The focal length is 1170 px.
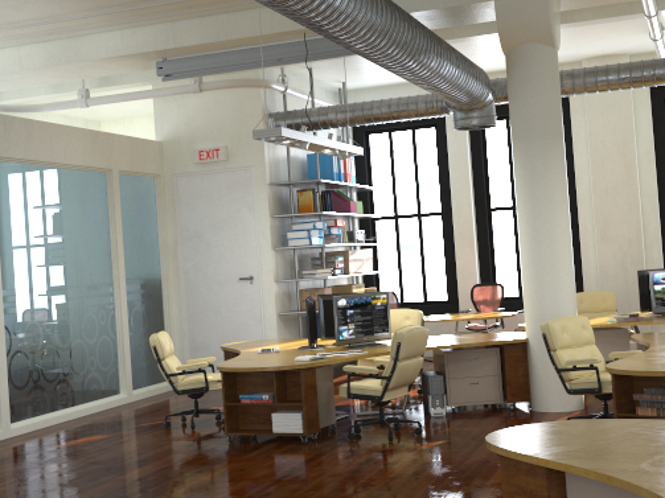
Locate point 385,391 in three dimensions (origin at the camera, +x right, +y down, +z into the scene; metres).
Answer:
(0.46, 1.28, 10.67)

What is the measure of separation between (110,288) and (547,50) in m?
6.22

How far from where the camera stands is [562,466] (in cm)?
514

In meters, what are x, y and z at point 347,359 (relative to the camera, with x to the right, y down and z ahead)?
(0.12, 1.04, 11.11)

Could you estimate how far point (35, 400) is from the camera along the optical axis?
1292 cm

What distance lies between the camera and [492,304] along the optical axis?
18.1 m

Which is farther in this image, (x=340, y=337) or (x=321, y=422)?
(x=340, y=337)

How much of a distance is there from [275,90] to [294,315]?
10.5 feet

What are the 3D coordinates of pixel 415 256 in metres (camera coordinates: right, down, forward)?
(1.72, 0.16, 25.21)

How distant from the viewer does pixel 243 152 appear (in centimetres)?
1612

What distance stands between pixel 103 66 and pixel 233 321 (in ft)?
14.0

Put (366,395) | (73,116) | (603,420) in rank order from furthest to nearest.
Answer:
1. (73,116)
2. (366,395)
3. (603,420)

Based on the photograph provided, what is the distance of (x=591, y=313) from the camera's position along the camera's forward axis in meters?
16.0

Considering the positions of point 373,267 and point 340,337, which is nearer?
point 340,337

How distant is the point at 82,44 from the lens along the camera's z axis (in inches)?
521

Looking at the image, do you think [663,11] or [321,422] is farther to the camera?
[663,11]

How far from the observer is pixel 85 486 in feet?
30.0

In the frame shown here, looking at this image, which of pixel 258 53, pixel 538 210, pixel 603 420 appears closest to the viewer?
pixel 603 420

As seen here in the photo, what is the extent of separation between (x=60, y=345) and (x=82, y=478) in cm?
423

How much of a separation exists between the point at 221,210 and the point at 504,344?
5.35m

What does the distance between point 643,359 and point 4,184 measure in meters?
6.97

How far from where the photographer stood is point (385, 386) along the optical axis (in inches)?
420

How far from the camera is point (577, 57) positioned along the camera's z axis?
1800cm
